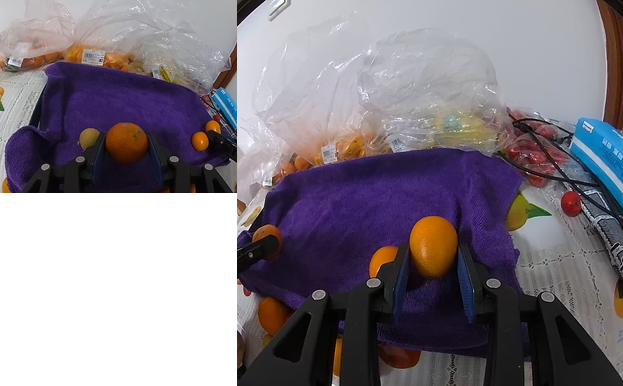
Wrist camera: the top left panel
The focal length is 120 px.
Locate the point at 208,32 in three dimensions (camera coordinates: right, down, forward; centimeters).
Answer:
(36.0, -27.4, 33.4)

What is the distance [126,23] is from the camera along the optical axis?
203 mm

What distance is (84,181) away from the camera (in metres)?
0.061

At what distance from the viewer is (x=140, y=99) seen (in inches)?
9.27

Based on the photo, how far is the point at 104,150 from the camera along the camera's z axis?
10.0 cm

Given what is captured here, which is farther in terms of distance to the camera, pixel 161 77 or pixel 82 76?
pixel 161 77

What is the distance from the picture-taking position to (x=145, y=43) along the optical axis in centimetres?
25.1

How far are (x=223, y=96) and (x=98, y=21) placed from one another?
43.4 cm

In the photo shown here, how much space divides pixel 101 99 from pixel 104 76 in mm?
49

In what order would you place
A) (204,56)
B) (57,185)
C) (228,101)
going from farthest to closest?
(228,101)
(204,56)
(57,185)

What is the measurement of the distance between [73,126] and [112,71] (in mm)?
129

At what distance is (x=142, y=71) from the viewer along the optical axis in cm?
27.3

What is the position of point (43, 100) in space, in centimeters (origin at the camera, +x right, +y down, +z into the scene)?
(-9.5, 0.4, 13.1)

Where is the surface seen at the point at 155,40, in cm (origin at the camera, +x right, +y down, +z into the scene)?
(8.1, -12.7, 23.9)

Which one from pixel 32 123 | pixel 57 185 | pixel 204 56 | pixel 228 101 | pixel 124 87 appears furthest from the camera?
pixel 228 101

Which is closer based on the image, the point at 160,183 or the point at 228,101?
the point at 160,183

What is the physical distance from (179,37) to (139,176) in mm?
261

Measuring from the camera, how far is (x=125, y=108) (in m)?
0.202

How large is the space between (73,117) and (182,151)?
0.581ft

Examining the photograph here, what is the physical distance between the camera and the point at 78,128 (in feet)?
0.483

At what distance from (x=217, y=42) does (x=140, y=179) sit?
59.8 cm

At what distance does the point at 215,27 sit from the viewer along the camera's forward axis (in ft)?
1.026

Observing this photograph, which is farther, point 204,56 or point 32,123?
point 204,56
